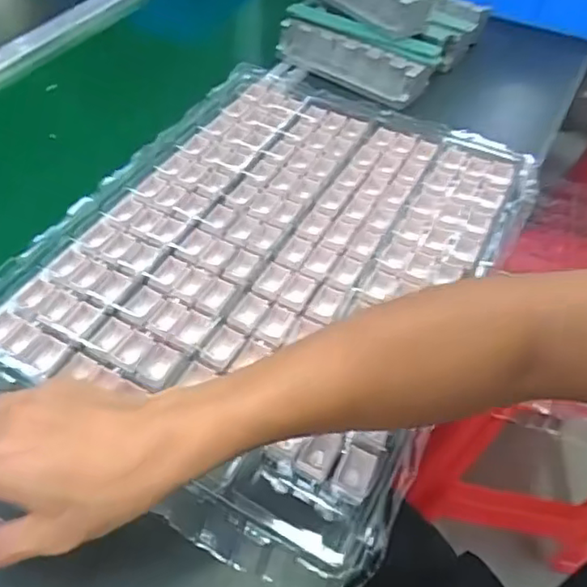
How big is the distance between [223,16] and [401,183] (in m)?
0.68

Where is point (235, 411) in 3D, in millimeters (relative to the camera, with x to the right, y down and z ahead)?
(-33, 63, 308)

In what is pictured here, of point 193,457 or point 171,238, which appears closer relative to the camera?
point 193,457

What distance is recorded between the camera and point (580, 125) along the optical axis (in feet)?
6.93

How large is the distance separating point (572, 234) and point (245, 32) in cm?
68.9

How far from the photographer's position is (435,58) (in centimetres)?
74.5

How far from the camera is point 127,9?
94.2cm

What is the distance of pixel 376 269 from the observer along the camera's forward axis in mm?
539

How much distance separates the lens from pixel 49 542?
0.29 m

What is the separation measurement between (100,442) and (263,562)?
0.14 metres

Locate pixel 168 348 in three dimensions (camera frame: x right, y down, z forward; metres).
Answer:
(-0.100, 0.043, 0.449)

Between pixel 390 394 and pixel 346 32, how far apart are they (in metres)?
0.58

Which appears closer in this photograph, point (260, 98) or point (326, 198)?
point (326, 198)

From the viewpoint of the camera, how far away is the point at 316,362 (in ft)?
1.07

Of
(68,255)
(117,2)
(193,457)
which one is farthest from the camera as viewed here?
(117,2)

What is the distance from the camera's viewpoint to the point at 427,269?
55.8 centimetres

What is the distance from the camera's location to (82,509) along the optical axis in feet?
0.92

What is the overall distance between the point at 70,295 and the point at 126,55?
70.4cm

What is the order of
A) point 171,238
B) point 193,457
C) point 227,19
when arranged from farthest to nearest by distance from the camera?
point 227,19
point 171,238
point 193,457

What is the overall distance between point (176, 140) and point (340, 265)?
238 millimetres

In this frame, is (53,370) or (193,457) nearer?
(193,457)

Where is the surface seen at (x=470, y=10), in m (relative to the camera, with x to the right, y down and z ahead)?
(0.226, -0.381, 0.859)

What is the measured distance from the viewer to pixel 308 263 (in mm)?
543
